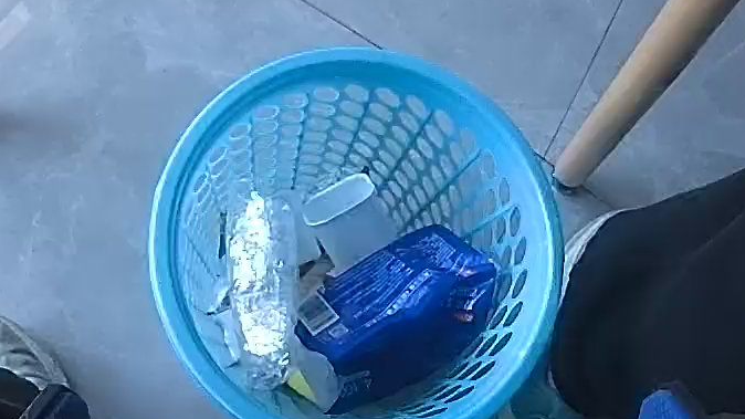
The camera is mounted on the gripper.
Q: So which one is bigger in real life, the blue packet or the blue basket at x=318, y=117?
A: The blue basket.
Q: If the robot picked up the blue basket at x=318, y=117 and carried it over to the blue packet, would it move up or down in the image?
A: Down.
